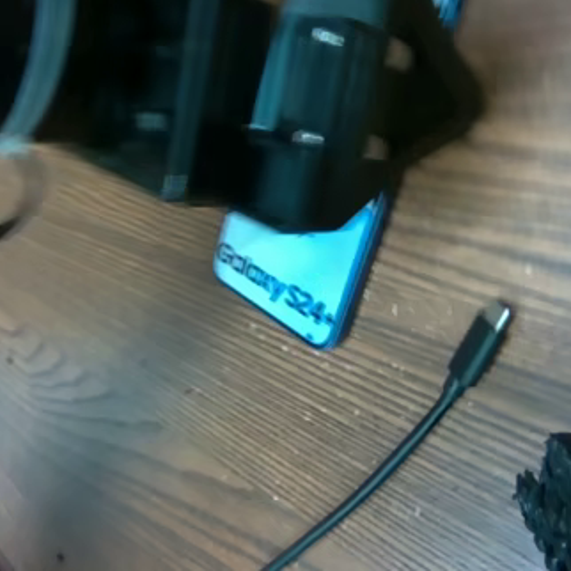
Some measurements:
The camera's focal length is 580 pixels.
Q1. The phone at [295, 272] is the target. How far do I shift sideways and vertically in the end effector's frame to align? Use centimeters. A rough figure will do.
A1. To center the phone at [295, 272] on the tool axis, the gripper moves 1 cm to the right and 3 cm down.

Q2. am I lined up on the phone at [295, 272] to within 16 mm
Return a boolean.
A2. False

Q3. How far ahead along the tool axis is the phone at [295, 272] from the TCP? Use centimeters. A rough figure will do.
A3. For the fingertips to be even with the phone at [295, 272], the arm must advance 13 cm.

